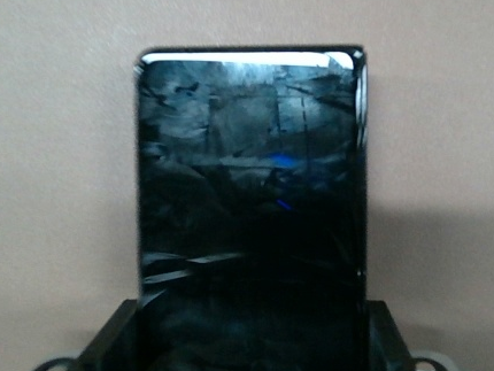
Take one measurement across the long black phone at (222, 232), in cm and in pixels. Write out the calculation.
Physical size: about 7.0 cm
Endpoints: (138, 233), (366, 231)
Size in pixels = sqrt((366 - 138)^2 + (233 - 231)^2) = 228 px
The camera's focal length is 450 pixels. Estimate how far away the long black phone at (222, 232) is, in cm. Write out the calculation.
Distance from the camera = focal length * physical size / size in pixels = 450 * 7.0 / 228 = 13.8 cm
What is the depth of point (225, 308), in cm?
13.8
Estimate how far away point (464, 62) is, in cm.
16.1
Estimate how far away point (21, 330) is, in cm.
15.9
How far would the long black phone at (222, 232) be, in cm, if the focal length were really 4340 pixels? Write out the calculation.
Distance from the camera = focal length * physical size / size in pixels = 4340 * 7.0 / 228 = 133.2 cm
